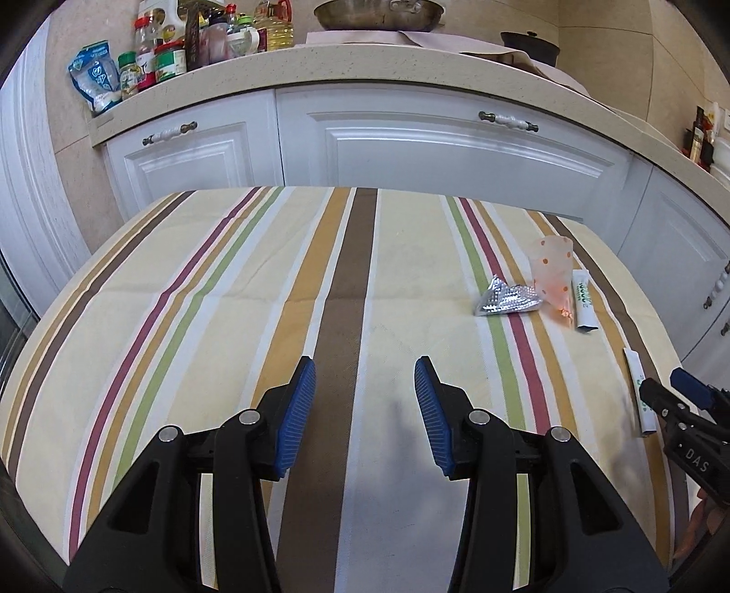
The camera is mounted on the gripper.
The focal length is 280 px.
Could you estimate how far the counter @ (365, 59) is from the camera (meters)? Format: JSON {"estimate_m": 0.302}
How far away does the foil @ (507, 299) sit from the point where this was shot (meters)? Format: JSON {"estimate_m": 0.201}
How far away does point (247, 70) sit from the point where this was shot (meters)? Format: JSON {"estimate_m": 0.292}
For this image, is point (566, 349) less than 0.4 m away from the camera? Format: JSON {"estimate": true}
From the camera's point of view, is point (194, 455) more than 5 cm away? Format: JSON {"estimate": true}
